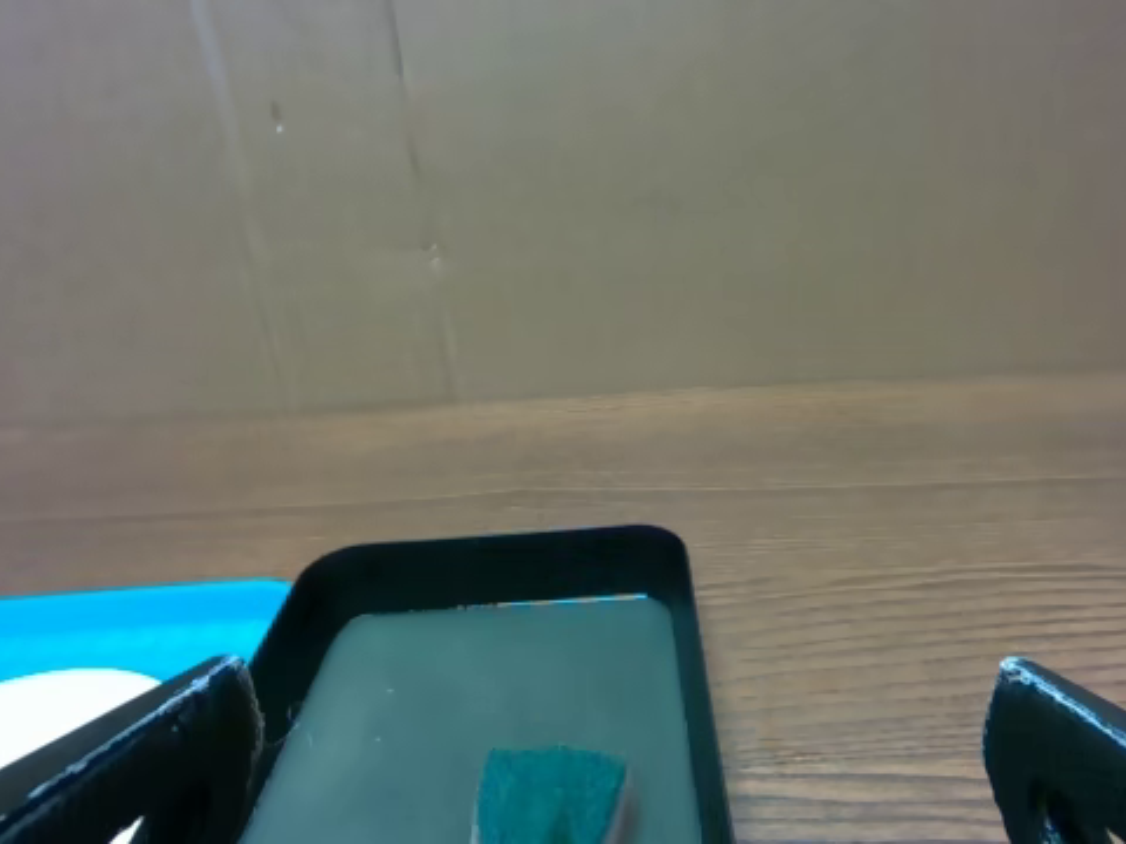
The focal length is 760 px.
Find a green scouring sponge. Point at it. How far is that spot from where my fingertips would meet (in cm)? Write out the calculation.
Where the fingertips would meet: at (615, 698), depth ~ 9.5 cm
Green scouring sponge: at (554, 788), depth ~ 26.0 cm
Ahead = object depth - fingertip depth = 26.0 - 9.5 = 16.5 cm
Right of the fingertips ~ -2.1 cm
Down from the fingertips ~ 9.2 cm
Straight-line distance = sqrt(ahead**2 + right**2 + down**2) = sqrt(16.5**2 + (-2.1)**2 + 9.2**2) = 19.0 cm
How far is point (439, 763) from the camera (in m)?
0.31
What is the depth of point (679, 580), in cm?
36.6
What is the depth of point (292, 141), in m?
0.56
